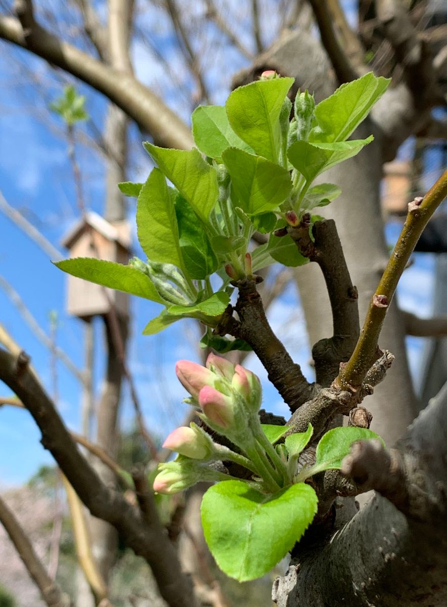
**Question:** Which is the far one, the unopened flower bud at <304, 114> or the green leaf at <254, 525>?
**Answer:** unopened flower bud

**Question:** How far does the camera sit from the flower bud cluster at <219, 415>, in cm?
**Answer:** 23.0

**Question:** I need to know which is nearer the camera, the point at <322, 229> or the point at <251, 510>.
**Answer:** point at <251, 510>

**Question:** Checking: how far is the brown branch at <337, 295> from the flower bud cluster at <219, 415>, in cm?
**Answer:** 7.1

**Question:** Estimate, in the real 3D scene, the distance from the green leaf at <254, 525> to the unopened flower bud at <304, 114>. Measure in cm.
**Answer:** 13.3

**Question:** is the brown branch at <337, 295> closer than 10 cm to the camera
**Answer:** No.

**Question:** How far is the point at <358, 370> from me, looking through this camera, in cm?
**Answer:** 24.5

